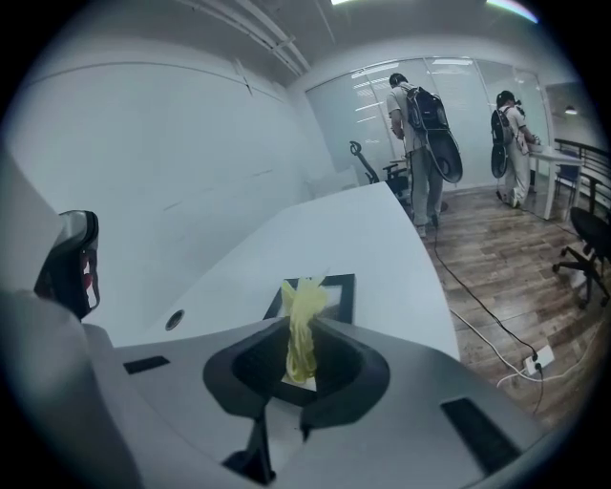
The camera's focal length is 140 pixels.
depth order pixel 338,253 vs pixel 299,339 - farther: pixel 338,253
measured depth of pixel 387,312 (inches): 5
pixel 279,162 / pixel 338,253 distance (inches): 55
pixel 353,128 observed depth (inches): 72
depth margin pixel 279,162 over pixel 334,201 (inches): 29
